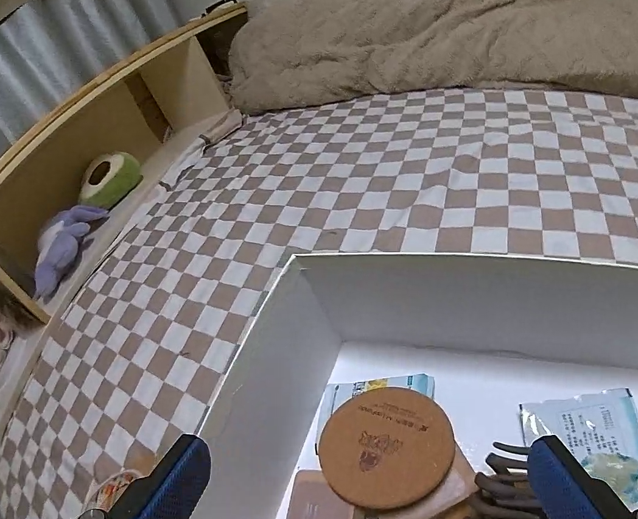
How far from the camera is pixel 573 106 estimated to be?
51.3cm

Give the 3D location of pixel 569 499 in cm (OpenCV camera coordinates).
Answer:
(6.0, 5.6, 6.2)

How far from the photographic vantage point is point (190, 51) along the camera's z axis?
82.3 cm

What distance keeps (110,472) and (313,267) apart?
318 millimetres

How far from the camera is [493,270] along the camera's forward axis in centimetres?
21.6

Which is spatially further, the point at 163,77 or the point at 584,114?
the point at 163,77

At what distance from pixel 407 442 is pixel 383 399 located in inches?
1.57

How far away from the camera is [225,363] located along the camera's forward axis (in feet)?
1.263

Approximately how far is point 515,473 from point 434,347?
14.1 cm

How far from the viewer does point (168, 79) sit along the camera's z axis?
911mm

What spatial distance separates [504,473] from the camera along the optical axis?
0.171 metres

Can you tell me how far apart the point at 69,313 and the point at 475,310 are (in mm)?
643

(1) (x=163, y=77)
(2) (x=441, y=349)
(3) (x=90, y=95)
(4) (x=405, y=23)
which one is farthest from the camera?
(1) (x=163, y=77)

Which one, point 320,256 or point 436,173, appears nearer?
point 320,256

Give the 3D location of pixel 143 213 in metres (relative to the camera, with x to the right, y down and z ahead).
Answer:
(-0.358, -0.105, 0.706)

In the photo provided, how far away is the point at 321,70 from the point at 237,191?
356 millimetres

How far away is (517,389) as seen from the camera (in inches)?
9.71

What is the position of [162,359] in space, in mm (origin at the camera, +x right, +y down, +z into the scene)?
(-193, 112, 418)

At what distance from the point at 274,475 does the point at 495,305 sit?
0.209 meters

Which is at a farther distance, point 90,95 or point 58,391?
point 90,95

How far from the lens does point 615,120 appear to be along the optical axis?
0.452 meters

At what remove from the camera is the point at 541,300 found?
0.701 feet

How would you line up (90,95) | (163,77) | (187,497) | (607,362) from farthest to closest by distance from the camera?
(163,77) > (90,95) > (607,362) > (187,497)
